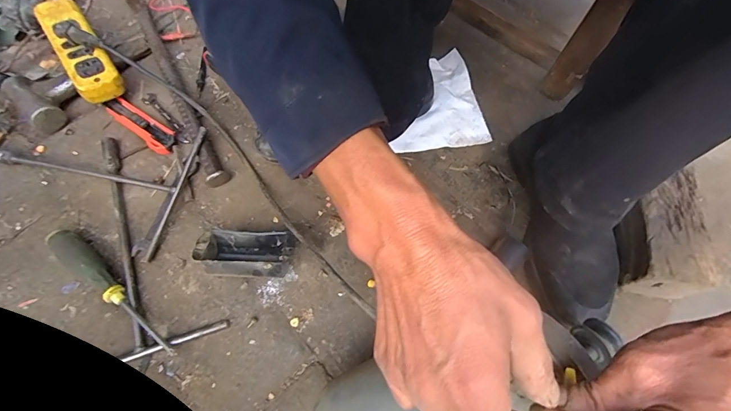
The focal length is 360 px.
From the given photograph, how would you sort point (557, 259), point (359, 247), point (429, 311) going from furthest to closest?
point (557, 259), point (359, 247), point (429, 311)

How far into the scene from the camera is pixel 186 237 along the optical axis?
1.490 feet

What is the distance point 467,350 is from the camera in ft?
0.56

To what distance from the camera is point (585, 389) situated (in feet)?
0.71

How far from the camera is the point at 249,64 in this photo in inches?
7.73

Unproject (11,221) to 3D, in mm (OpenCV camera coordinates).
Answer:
(-457, 21, 467)

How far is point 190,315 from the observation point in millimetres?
412

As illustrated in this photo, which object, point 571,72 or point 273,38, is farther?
point 571,72

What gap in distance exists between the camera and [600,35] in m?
0.48

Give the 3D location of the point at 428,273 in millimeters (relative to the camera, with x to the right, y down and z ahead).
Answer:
(32, 35, 186)

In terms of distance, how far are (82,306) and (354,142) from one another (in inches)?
16.46

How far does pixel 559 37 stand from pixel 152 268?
73.4 cm

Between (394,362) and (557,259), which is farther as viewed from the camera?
(557,259)

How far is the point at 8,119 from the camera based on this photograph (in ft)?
1.74

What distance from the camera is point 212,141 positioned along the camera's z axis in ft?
1.68

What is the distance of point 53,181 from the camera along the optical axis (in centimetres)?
49.4

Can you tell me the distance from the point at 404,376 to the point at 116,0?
2.672 feet

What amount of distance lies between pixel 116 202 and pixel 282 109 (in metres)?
0.38

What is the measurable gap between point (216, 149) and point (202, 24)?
327 millimetres

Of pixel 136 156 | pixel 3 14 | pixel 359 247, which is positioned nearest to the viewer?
pixel 359 247

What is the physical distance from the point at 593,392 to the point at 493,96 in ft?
1.49

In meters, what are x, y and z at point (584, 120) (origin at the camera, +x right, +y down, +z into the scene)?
(0.191, -0.074, 0.321)

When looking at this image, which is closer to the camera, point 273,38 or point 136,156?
point 273,38
